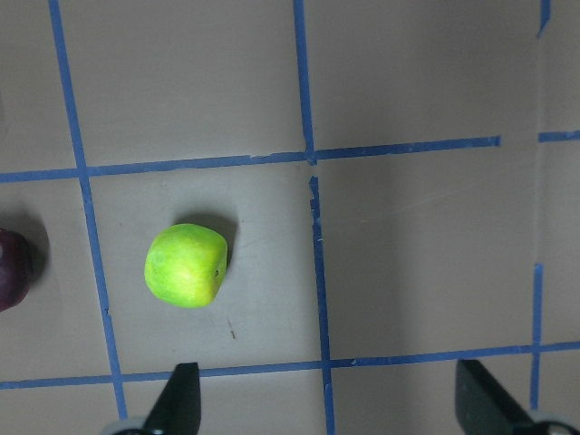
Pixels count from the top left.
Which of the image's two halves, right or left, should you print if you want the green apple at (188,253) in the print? left
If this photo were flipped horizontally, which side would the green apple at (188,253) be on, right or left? right
